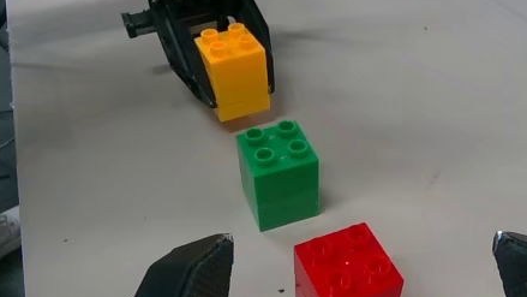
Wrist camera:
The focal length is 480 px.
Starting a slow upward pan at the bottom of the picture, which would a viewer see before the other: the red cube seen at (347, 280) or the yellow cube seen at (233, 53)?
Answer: the red cube
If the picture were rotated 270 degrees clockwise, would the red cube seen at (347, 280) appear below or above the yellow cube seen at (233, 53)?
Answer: above
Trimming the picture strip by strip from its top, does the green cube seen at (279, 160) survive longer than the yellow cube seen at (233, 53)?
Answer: yes
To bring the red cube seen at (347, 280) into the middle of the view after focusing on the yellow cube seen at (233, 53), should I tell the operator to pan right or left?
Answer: right
